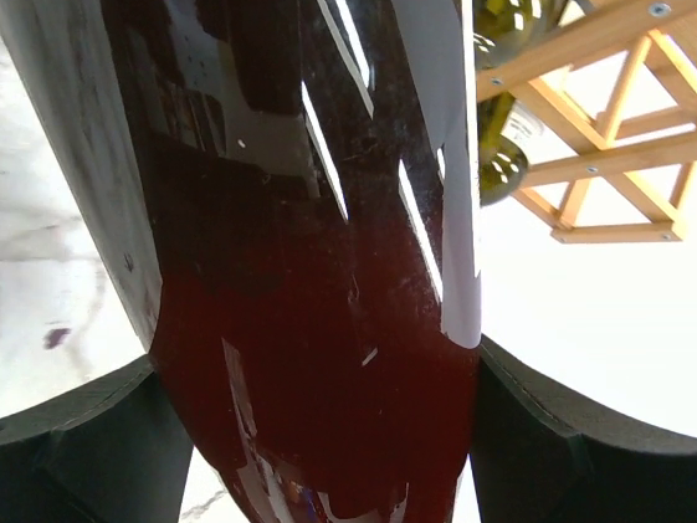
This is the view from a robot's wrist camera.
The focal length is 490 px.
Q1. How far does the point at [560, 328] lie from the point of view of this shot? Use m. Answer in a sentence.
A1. Seen from the camera, the point at [560, 328] lies at a depth of 0.600 m.

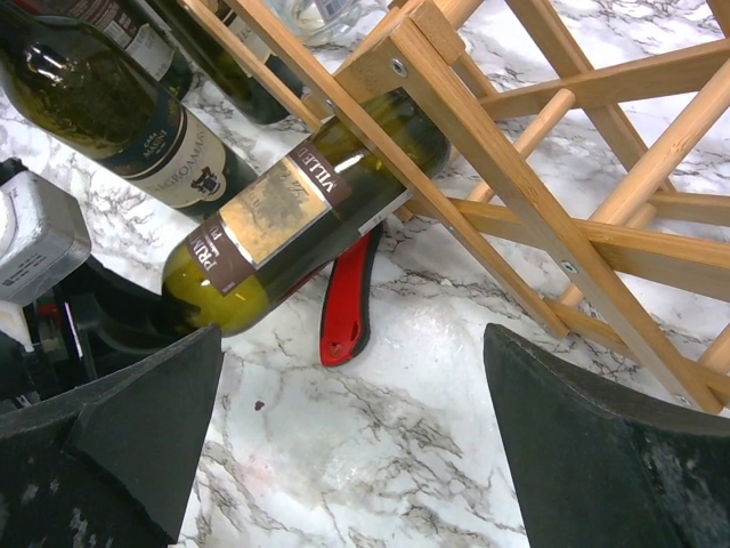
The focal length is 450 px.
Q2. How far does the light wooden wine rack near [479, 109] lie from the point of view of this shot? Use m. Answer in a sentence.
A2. Seen from the camera, the light wooden wine rack near [479, 109] lies at a depth of 0.147 m.

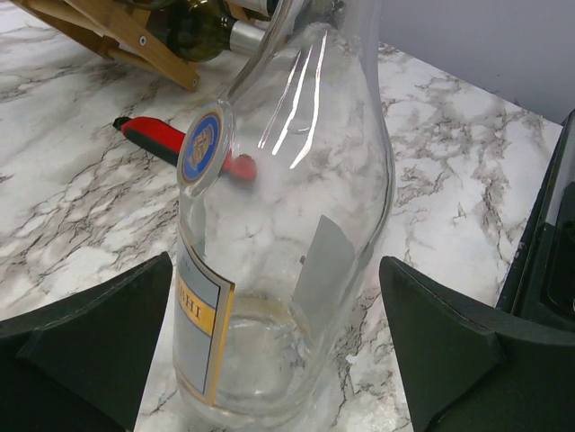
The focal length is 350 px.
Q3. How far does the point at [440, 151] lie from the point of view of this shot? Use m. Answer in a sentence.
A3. Seen from the camera, the point at [440, 151] lies at a depth of 0.414 m.

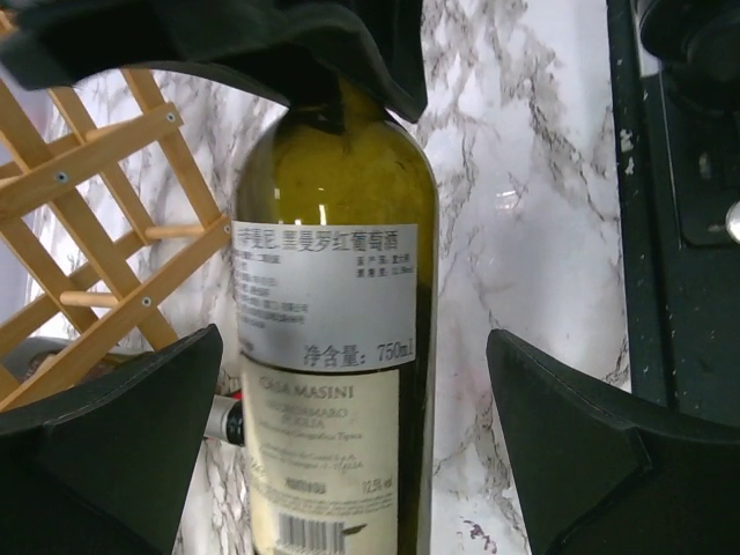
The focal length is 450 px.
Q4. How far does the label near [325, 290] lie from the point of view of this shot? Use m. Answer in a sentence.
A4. Seen from the camera, the label near [325, 290] lies at a depth of 0.137 m.

